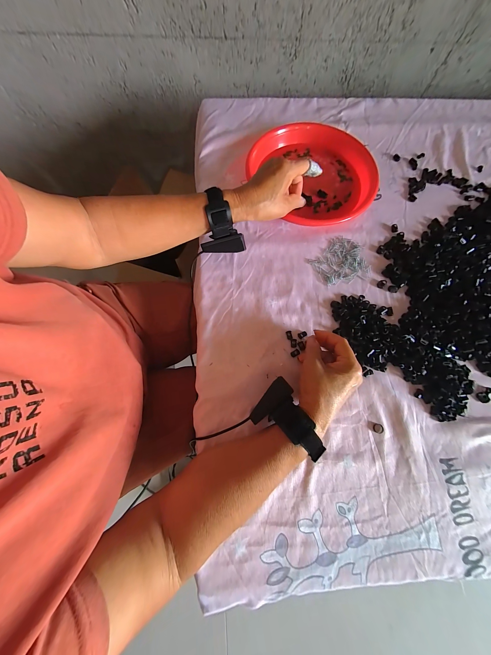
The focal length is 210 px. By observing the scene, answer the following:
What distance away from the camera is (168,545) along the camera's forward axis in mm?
220

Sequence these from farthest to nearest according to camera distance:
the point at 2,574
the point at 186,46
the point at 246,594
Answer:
the point at 186,46 > the point at 246,594 > the point at 2,574

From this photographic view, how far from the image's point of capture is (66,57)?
21.69 inches

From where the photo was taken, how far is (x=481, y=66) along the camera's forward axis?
0.623m

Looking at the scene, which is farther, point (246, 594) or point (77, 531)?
point (246, 594)

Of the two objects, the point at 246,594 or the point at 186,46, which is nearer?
the point at 246,594

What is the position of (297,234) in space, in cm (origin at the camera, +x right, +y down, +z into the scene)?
(9.9, -17.8, 41.0)

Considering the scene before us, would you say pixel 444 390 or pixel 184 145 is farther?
pixel 184 145

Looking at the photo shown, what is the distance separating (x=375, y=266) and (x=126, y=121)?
34.95 inches

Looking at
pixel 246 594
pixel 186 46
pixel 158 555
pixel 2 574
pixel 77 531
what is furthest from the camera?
pixel 186 46

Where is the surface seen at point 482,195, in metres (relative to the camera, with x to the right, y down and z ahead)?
(0.492, -0.275, 0.445)

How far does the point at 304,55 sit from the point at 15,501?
1.015m

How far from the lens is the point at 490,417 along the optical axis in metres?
0.323

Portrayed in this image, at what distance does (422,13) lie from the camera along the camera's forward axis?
0.529 meters

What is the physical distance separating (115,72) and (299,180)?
67.1 cm

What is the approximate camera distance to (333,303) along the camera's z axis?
37.2 cm

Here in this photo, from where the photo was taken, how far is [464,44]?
583mm

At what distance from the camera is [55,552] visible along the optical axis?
16.7cm

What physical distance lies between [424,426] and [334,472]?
153mm

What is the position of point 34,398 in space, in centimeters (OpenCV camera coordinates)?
(-18.3, 6.1, 18.5)

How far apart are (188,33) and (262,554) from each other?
1.061 meters

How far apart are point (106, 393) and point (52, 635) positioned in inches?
7.03

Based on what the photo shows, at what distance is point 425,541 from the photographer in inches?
10.92
